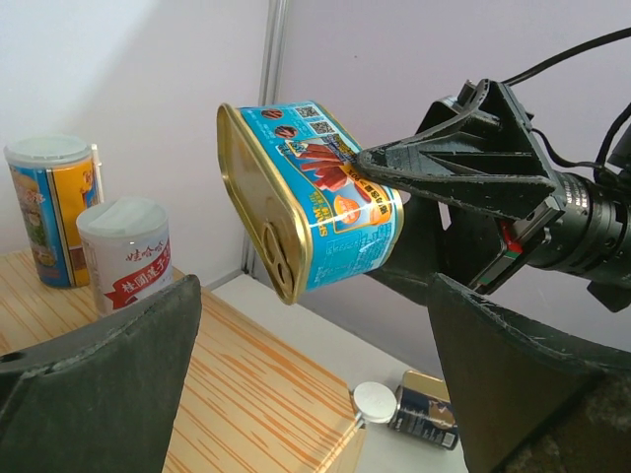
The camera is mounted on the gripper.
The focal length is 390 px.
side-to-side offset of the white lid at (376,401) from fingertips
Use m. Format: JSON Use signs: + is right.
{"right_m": 0.049}
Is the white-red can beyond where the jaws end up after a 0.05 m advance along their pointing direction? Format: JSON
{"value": true}
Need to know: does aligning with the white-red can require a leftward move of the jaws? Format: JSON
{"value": true}
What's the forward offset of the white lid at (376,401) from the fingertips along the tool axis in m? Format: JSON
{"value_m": 0.015}
